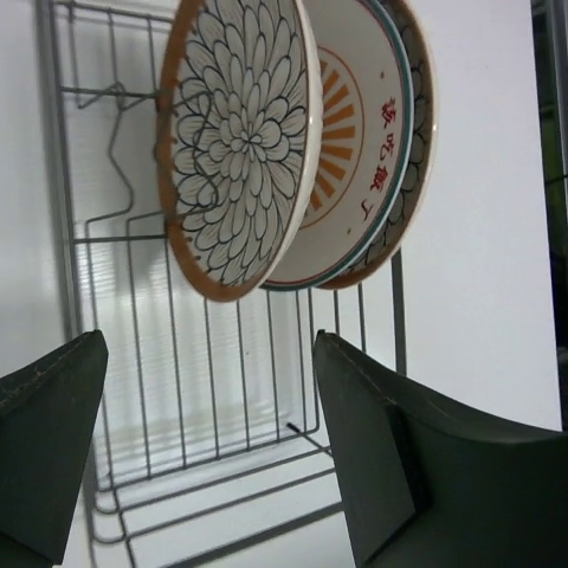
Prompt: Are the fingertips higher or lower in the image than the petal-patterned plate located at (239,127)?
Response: The fingertips are lower in the image.

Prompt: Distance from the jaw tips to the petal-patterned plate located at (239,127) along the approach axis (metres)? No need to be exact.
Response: Still 0.18 m.

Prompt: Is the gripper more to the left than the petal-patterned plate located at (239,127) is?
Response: Yep.

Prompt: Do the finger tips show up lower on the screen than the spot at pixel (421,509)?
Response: Nope.

